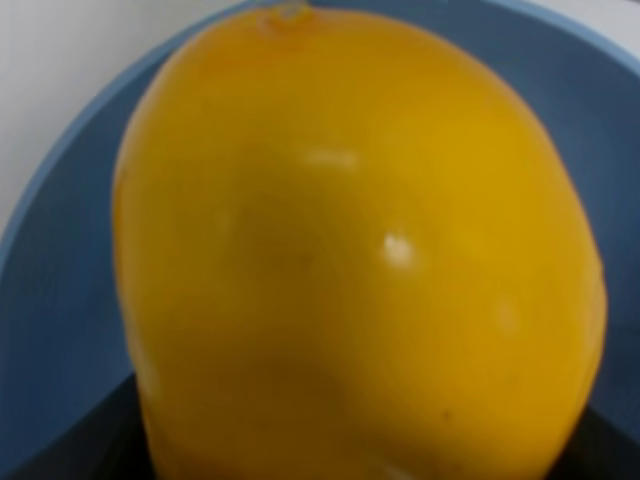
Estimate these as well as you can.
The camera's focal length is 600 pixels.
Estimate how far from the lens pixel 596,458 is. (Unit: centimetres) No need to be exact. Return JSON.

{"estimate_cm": 10}

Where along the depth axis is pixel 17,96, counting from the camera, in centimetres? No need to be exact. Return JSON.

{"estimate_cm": 26}

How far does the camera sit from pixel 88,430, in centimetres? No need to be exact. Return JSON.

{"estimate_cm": 10}

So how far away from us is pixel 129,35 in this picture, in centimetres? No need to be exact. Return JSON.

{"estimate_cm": 26}

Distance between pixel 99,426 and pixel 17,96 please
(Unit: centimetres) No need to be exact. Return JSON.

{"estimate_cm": 20}

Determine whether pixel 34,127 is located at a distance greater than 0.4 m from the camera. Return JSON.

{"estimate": false}

